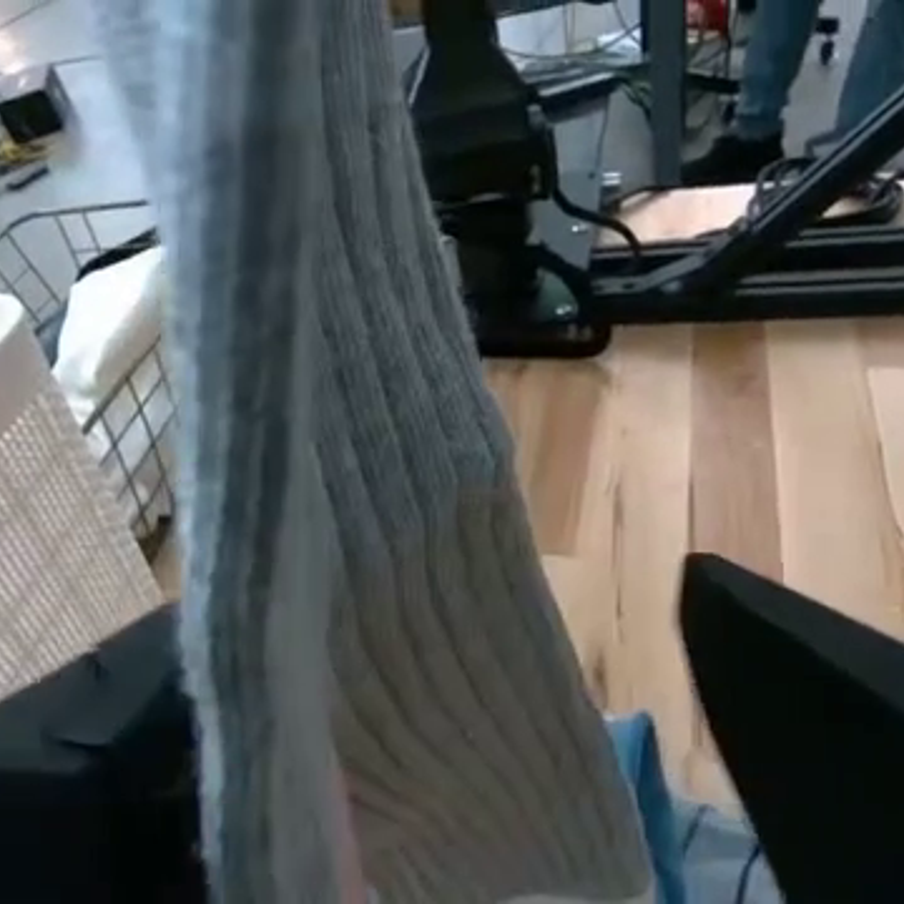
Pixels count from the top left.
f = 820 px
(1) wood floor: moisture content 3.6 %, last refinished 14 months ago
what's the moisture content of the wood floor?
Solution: The wood floor's moisture content is 3.6 %.
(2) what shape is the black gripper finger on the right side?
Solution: It's a wedge that tapers to a blunt tip.
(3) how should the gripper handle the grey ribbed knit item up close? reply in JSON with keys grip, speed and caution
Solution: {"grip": "light pinch on a fold of the fabric", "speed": "slow", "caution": "don't snag or overstretch the knit"}
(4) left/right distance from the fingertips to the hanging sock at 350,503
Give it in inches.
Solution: 0.6 to the left
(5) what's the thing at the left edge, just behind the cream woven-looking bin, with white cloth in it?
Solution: a wire basket
